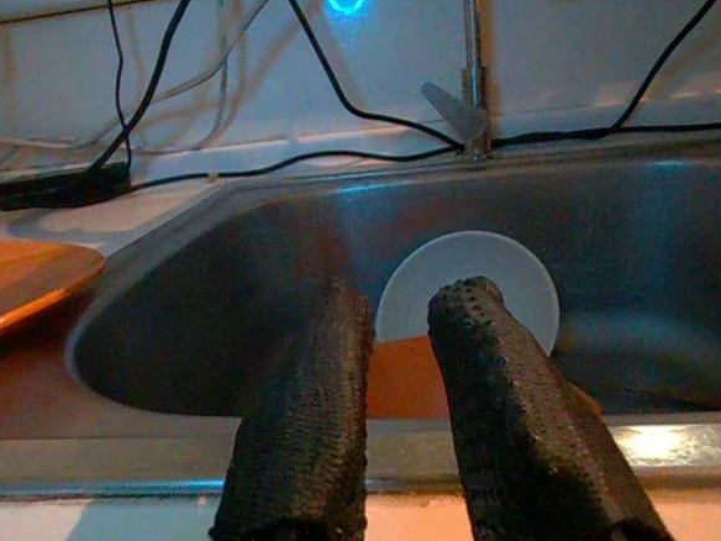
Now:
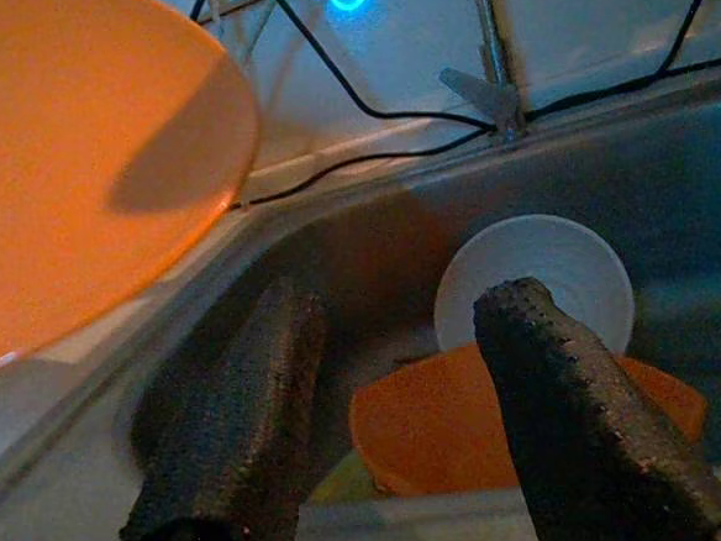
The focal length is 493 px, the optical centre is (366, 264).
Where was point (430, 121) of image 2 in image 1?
[405, 130]
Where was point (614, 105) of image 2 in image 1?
[571, 148]
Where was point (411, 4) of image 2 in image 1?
[407, 18]
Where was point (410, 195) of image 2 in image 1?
[375, 194]
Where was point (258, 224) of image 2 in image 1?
[224, 195]
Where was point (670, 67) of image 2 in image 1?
[624, 124]
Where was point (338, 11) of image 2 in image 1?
[335, 11]
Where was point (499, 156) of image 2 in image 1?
[463, 173]
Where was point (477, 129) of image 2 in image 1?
[447, 145]
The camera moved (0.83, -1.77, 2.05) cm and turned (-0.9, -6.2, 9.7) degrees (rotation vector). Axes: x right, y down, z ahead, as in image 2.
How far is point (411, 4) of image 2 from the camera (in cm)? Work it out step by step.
Same point in image 1: (407, 18)
Lens distortion: small
With the camera's turn undone = (407, 18) rotated by (0.9, 6.2, -9.7) degrees = (418, -2)
Parallax in x = 418 - 411 = 7 px, too small to triangulate
Depth ≈ 47.8 cm
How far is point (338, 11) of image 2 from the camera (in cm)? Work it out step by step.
Same point in image 1: (335, 11)
Lens distortion: small
With the camera's turn undone = (335, 11) rotated by (0.9, 6.2, -9.7) degrees = (345, 7)
Parallax in x = 345 - 338 = 7 px, too small to triangulate
Depth ≈ 48.8 cm
